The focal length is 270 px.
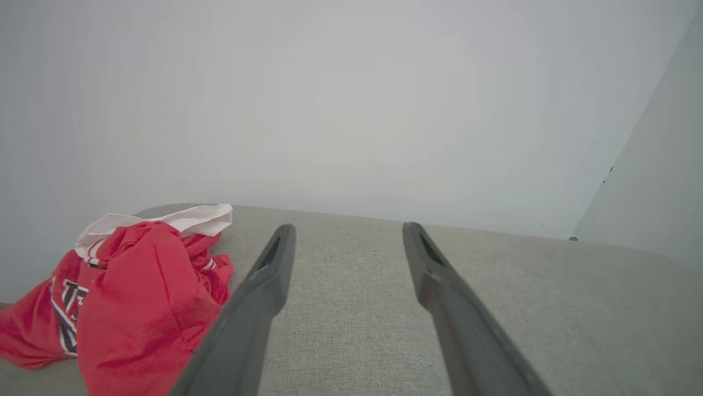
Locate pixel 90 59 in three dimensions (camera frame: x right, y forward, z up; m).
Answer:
(-0.480, 0.475, 0.246)

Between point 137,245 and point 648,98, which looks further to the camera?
point 648,98

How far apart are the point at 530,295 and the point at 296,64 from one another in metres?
0.513

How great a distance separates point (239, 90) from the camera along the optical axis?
516 millimetres

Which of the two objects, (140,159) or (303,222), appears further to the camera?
(140,159)

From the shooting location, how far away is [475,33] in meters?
0.493

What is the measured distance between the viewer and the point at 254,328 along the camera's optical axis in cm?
6.8

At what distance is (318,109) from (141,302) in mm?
441

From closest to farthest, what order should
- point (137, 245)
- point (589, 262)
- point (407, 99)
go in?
1. point (137, 245)
2. point (589, 262)
3. point (407, 99)

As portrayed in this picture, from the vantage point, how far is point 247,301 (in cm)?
7.1

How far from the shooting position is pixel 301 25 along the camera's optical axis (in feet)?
1.546

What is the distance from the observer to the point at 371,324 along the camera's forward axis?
0.882ft

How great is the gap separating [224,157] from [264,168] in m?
0.086

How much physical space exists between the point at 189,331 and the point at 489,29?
2.051ft

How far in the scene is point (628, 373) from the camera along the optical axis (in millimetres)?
244

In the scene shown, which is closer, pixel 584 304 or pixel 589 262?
pixel 584 304

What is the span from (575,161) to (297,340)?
729 mm

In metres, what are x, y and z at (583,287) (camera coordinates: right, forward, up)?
(0.310, 0.348, -0.127)

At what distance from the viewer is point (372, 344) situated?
9.84 inches

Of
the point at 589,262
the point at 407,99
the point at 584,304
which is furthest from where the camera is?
the point at 407,99

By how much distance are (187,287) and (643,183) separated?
1.024 meters

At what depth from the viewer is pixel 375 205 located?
2.130ft

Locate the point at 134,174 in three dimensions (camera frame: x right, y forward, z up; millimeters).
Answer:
(-473, 583, 38)
